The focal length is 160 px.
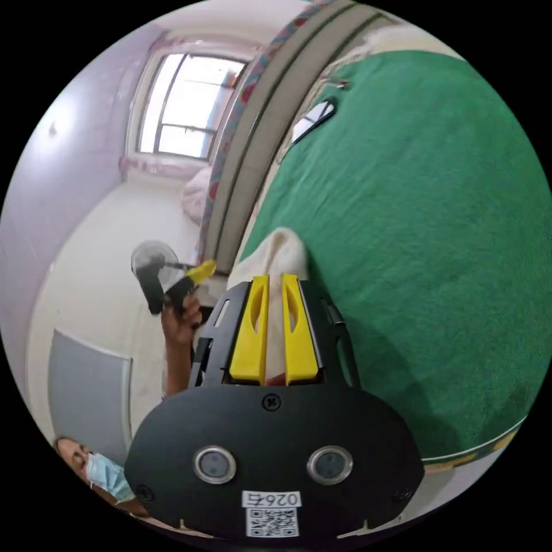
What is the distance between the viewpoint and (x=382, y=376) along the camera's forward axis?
3.73 inches
